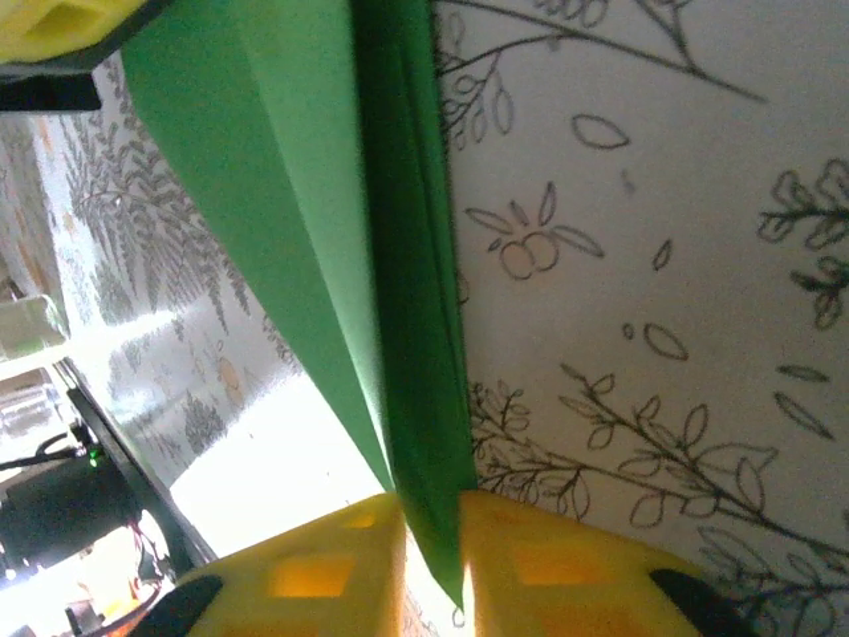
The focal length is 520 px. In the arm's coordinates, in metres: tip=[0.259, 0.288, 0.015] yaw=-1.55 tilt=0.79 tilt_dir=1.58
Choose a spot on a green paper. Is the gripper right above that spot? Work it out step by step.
Green paper: pixel (289, 112)
Spot straight below the gripper: (436, 514)
Error right in the image ≈ -0.032 m
Error up in the image ≈ 0.067 m
Image right, in the arm's axes = (cos(yaw), sin(yaw)) = (cos(-1.55), sin(-1.55)) = (0.021, -1.000)
Image up, in the arm's axes = (-sin(yaw), cos(yaw)) = (1.000, 0.021)
Move = error right × image right + error up × image up = -0.032 × (0.021, -1.000) + 0.067 × (1.000, 0.021) = (0.066, 0.033) m
New position = tip + move = (0.259, 0.288) + (0.066, 0.033) = (0.325, 0.321) m
Distance to move = √(0.066² + 0.033²) = 0.074 m
Lined up (within 0.02 m)? 0.074 ≥ 0.02, so no
